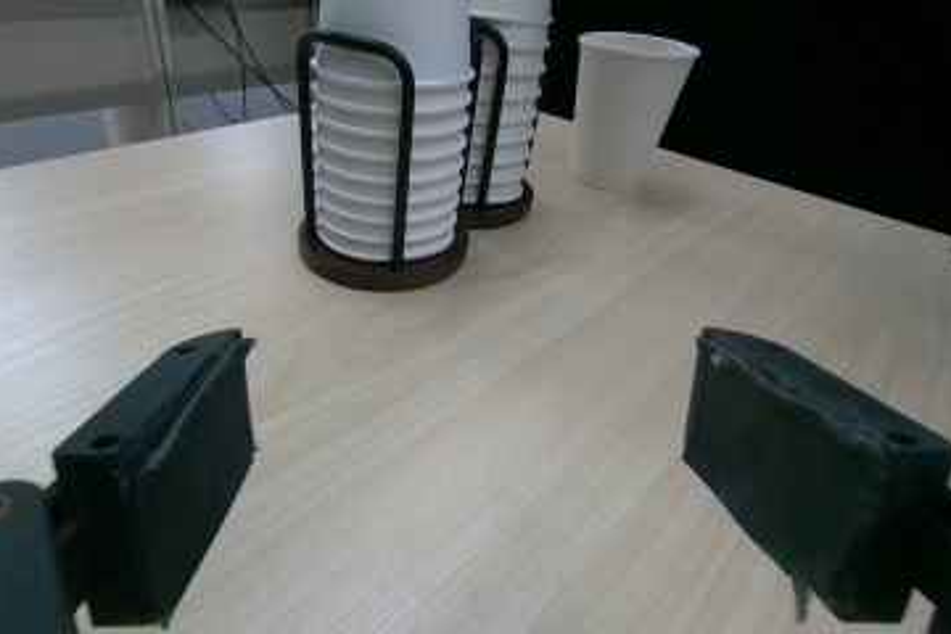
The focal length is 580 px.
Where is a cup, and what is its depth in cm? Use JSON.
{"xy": [632, 72], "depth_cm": 37.5}
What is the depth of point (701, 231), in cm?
37.5
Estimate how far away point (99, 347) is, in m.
0.252
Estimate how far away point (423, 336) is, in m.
0.271
